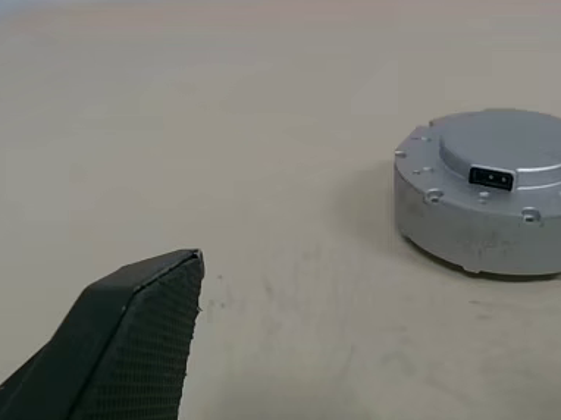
- Quick one: the spot at [480, 363] or the lid near [510, 149], which is farther out from the camera?
= lid near [510, 149]
- the depth at the spot at [320, 292], in mm? Digits only.
= 197
- Pick the nearer of the spot at [263, 376] and the spot at [476, 414].
= spot at [476, 414]
- What distance separates the spot at [132, 316] from the camera, in mm? Digits only.
= 73
- For this image, determine the depth of the spot at [478, 310]. Give it in mm. Digits only.
= 181
- What's the z-distance of the spot at [505, 353] from the camera, in mm? Digits only.
= 164
